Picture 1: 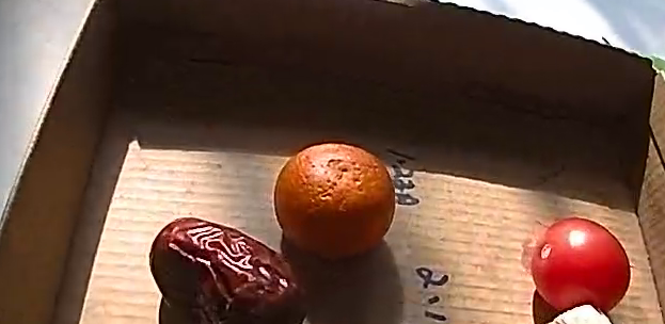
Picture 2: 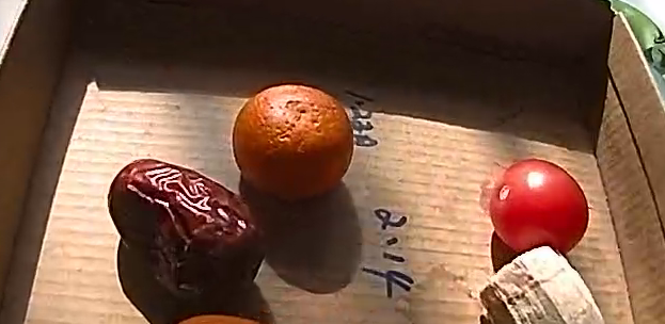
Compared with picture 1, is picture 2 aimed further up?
no
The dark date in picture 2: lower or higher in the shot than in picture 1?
higher
